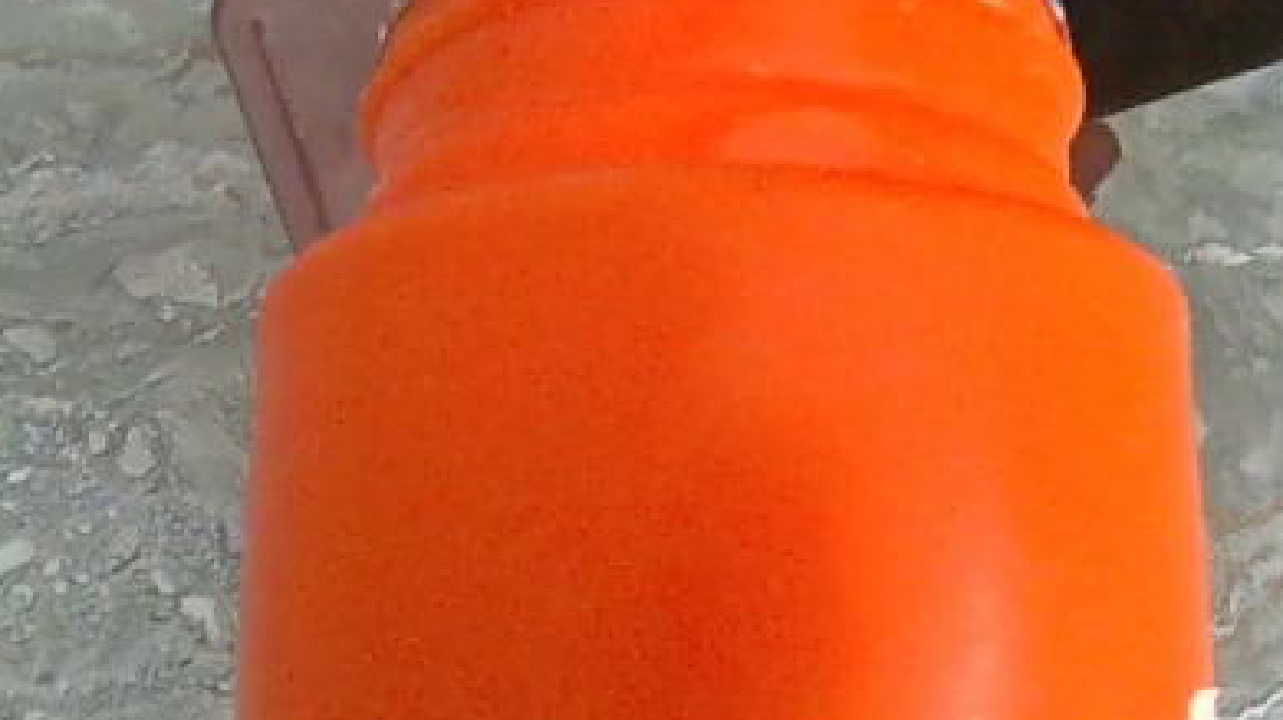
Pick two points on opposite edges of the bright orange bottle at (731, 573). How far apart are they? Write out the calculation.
Real size ≈ 4.8 cm
Endpoints: (248, 573), (1205, 573)
Size in pixels = 1205 - 248 = 957 px
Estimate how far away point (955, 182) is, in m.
0.064
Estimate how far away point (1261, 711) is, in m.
0.152
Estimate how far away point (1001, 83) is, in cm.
6.8
